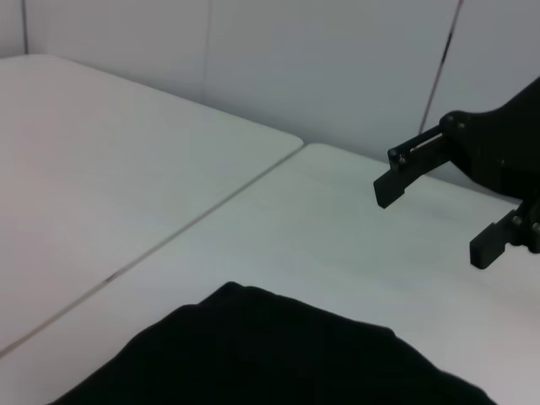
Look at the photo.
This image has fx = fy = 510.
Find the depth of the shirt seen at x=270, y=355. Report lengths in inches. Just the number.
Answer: 14.9
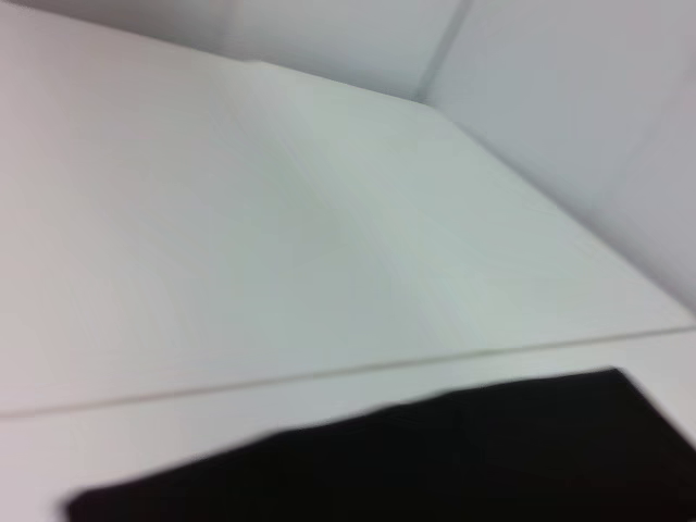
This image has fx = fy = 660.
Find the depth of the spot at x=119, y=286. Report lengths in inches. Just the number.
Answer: 16.6
